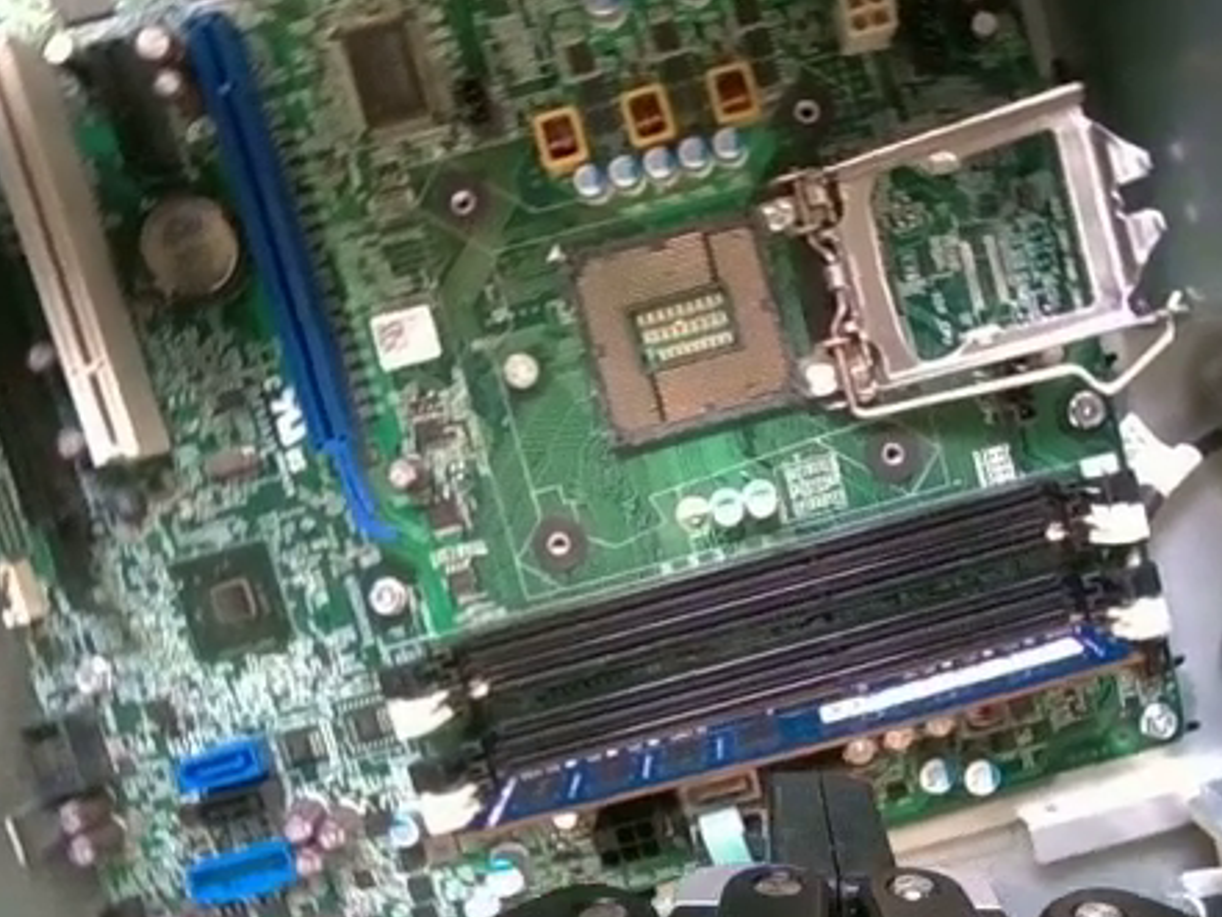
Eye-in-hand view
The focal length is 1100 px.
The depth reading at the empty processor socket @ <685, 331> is 23.5 centimetres.
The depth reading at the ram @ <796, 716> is 22.8 centimetres.
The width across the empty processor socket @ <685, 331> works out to 4.0 centimetres.
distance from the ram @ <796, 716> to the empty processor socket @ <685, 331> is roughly 8.5 centimetres
